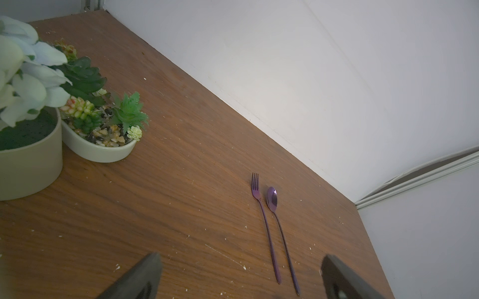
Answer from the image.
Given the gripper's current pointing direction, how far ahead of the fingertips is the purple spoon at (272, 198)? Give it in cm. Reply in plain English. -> Around 28.9 cm forward.
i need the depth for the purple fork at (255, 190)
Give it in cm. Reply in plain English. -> The camera is 43.6 cm from the purple fork at (255, 190).
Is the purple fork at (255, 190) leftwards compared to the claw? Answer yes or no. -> no
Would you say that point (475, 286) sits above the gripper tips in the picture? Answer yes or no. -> No.
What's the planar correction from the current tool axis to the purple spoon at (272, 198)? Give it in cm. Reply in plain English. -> In the end effector's frame, pointing the fingers straight at the purple spoon at (272, 198) calls for a shift of 8.7 cm right and 19.6 cm down.
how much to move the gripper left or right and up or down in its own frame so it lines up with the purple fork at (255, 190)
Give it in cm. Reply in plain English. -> To center the purple fork at (255, 190) on the tool axis, the gripper moves 4.1 cm right and 17.5 cm down.
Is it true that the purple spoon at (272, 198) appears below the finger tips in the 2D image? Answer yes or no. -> No.
